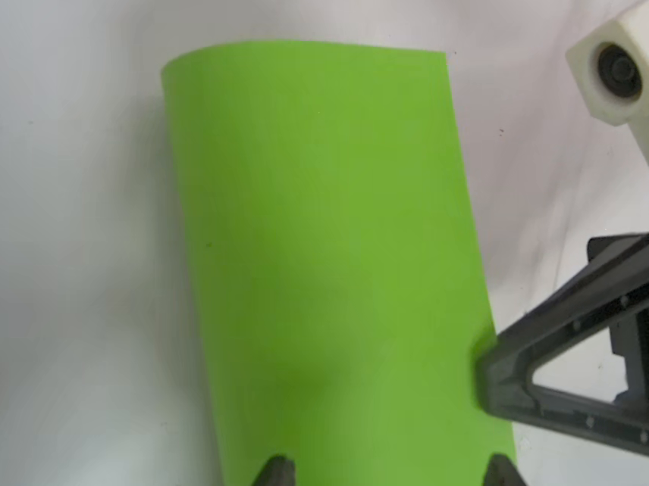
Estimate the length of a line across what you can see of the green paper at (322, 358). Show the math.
Real size ≈ 8.0 cm
Endpoints: (209, 377), (492, 331)
Apparent size = √((492 - 209)² + (377 - 331)²) = 287 px
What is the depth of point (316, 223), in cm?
12.2
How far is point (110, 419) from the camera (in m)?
0.124
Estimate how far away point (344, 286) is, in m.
0.123
